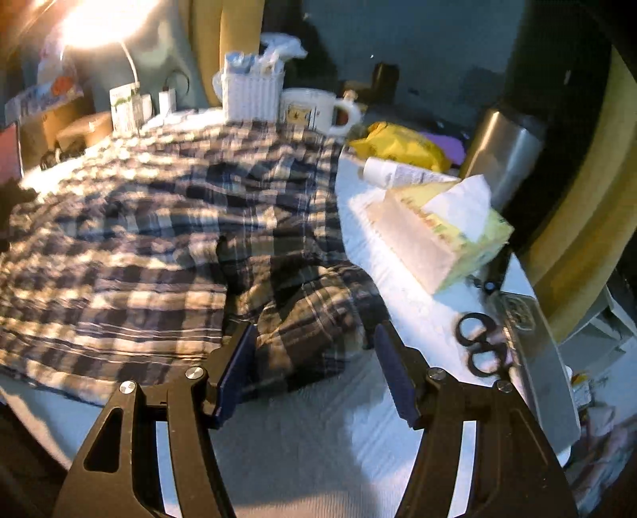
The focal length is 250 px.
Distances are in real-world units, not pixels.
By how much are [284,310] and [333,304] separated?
0.097 ft

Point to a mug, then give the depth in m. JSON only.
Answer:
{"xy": [315, 110], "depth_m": 0.346}

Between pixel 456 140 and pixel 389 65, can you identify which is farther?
pixel 389 65

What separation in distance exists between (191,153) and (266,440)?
0.349m

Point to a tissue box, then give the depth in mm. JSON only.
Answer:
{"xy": [438, 235], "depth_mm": 167}

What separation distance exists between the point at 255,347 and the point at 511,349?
0.190 metres

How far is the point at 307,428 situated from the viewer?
120 millimetres

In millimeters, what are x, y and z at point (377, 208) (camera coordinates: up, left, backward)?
(59, -71, -263)

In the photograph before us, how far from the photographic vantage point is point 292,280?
148 millimetres

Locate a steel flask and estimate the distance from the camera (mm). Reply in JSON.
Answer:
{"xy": [506, 152], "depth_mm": 180}

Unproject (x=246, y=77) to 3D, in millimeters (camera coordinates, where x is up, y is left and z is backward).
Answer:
(289, 105, -297)

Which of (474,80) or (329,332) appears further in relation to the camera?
(474,80)

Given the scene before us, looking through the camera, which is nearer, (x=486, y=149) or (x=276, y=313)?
(x=276, y=313)

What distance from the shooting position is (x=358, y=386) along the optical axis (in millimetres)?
139

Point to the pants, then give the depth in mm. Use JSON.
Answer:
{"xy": [139, 223], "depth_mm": 189}

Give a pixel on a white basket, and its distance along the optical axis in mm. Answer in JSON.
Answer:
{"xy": [253, 94], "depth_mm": 320}

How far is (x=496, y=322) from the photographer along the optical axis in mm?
167

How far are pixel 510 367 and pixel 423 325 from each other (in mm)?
87

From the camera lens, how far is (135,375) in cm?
9.9

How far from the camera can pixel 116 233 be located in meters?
0.187

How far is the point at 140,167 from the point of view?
0.270 metres

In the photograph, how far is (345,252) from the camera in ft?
0.640
